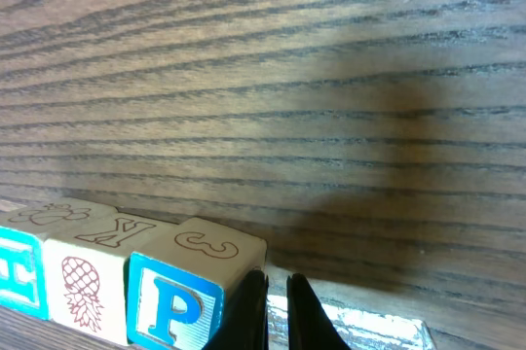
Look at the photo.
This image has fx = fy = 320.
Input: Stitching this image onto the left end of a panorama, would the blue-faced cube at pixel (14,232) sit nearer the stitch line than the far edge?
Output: no
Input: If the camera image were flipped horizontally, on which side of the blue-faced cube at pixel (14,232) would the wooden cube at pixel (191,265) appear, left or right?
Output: left
